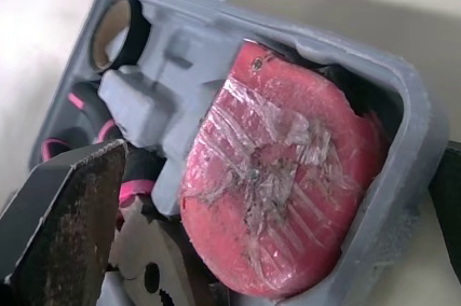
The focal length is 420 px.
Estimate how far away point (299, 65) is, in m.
0.109
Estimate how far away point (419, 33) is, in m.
0.099
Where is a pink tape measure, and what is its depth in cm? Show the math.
Location: (279, 169)
Edges: (223, 281), (327, 79)
Size in pixels = √((327 − 223)² + (281 − 79)²) = 227 px
True size ≈ 5.5 cm
Distance from the camera = focal length × true size / size in pixels = 420 × 5.5 / 227 = 10.2 cm
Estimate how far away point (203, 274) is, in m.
0.124
